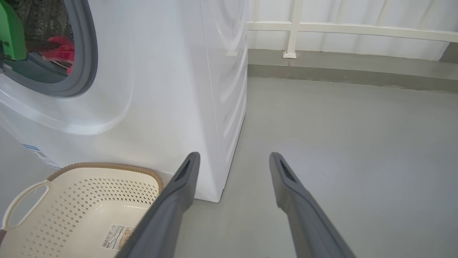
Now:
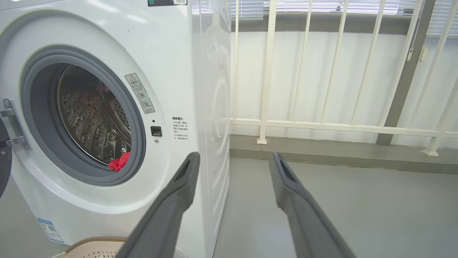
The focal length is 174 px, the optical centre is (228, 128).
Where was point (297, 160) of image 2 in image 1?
[335, 79]
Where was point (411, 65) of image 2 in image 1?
out of view
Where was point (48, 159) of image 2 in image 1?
out of view
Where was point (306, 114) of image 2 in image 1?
[356, 14]
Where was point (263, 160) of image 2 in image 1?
[289, 79]
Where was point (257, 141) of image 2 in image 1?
[284, 54]
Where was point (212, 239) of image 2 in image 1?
[224, 166]
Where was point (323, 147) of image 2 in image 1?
[371, 62]
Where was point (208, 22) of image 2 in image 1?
out of view
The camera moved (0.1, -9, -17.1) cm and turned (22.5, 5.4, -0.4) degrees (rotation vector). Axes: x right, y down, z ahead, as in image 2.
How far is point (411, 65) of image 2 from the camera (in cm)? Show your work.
Same point in image 1: out of view, so can't triangulate
Depth ≈ 97.1 cm
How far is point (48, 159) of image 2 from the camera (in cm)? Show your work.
Same point in image 1: out of view, so can't triangulate
Depth ≈ 44.3 cm
